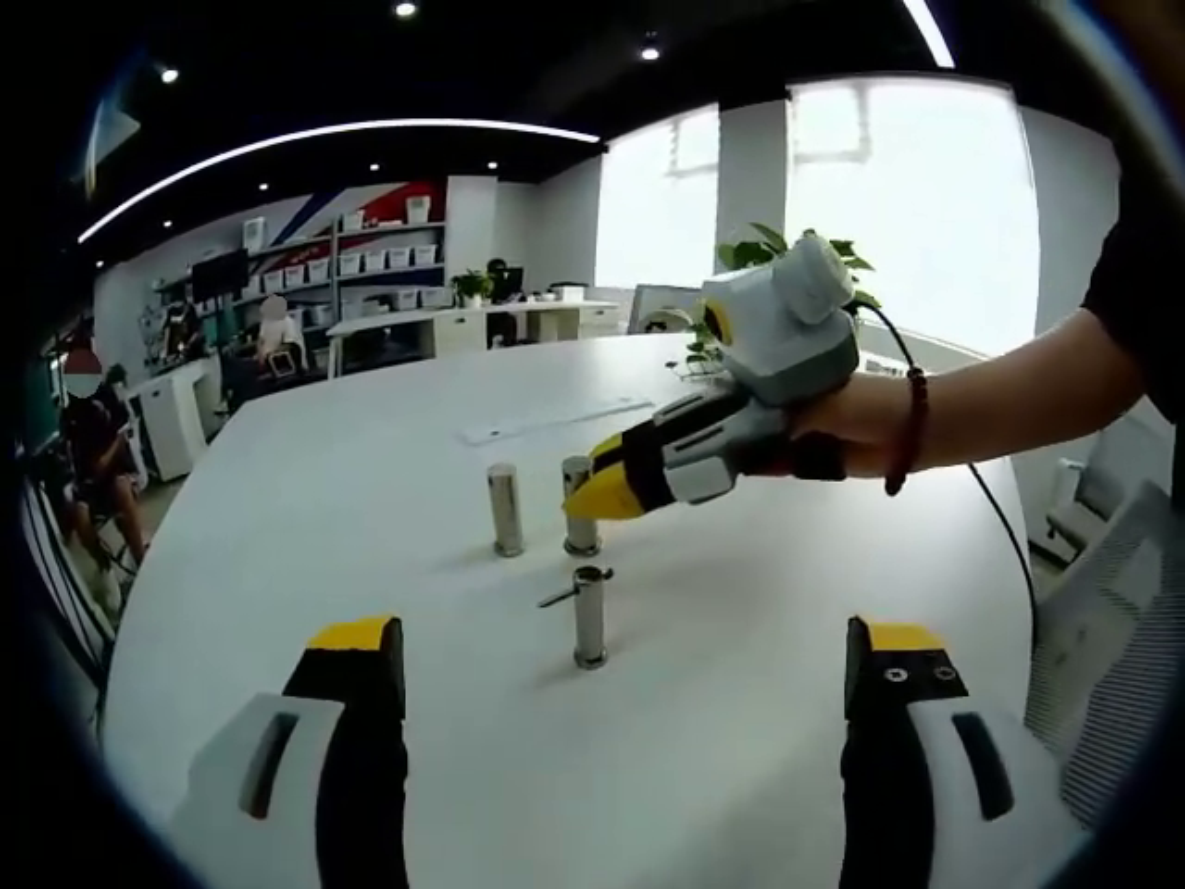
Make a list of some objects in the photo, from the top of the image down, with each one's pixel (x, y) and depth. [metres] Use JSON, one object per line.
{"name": "white storage bin", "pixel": [417, 208], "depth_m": 3.926}
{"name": "white storage bin", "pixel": [397, 258], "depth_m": 3.984}
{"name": "white storage bin", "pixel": [350, 262], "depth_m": 3.630}
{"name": "white storage bin", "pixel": [317, 269], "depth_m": 3.420}
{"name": "green potted plant", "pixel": [471, 287], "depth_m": 3.006}
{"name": "white cabinet", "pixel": [604, 321], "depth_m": 3.346}
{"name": "white desk", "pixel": [443, 332], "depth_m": 2.583}
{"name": "white cabinet", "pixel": [452, 332], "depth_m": 2.618}
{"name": "metal cylinder", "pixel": [500, 476], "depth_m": 0.247}
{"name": "metal cylinder", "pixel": [582, 539], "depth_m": 0.269}
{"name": "metal cylinder", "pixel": [589, 651], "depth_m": 0.185}

